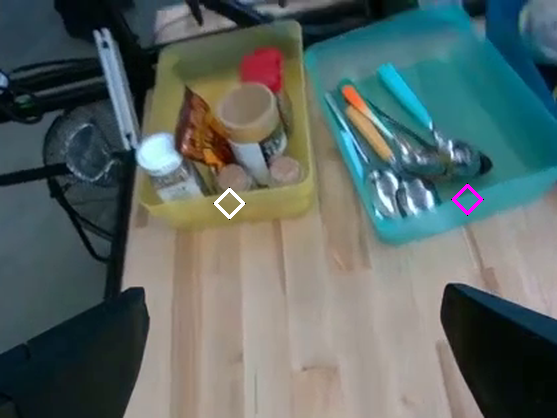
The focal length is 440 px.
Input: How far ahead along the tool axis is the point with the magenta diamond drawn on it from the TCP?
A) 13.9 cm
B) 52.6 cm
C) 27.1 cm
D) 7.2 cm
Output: C)
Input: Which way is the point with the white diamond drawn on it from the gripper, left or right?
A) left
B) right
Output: A)
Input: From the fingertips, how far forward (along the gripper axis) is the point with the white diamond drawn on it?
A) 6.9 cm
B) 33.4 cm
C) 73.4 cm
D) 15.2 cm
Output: B)
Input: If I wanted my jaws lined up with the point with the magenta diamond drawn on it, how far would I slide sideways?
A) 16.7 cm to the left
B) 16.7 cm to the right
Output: B)
